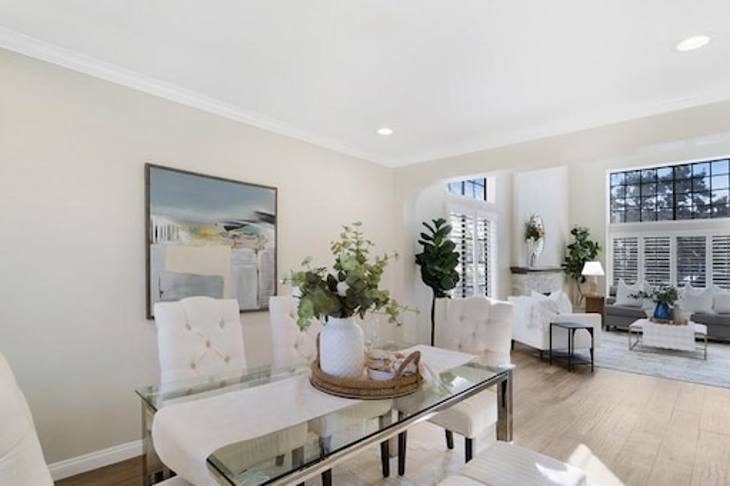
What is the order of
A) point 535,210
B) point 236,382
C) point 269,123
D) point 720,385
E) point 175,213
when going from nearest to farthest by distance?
point 236,382 < point 175,213 < point 269,123 < point 720,385 < point 535,210

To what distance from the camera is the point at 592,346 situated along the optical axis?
191 inches

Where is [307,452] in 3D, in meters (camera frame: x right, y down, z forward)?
(-0.19, 0.68, 1.18)

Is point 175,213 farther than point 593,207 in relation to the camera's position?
No

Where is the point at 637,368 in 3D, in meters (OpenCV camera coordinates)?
(3.52, 1.63, 4.85)

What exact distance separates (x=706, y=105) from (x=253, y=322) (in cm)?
369

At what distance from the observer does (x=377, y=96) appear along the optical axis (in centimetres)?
283

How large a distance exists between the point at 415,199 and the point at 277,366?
2.88 m

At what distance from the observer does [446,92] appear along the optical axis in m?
2.76

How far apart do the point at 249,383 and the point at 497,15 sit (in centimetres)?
216

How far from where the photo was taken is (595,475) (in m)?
2.36

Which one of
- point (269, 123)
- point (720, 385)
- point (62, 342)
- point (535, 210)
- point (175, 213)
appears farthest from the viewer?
point (535, 210)

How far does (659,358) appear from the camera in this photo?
5.35m

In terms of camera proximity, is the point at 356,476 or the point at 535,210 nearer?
the point at 356,476

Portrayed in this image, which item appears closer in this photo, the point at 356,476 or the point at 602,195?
the point at 356,476

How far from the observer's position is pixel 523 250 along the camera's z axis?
760 centimetres

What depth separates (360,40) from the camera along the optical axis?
2.13 meters

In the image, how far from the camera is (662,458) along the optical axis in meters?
2.57

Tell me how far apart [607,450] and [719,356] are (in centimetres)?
430

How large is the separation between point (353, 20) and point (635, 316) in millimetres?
7642

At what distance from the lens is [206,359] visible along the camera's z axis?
2076 mm

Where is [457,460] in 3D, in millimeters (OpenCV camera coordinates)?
(634, 1499, 2522)

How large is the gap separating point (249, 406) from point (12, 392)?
2.51 feet
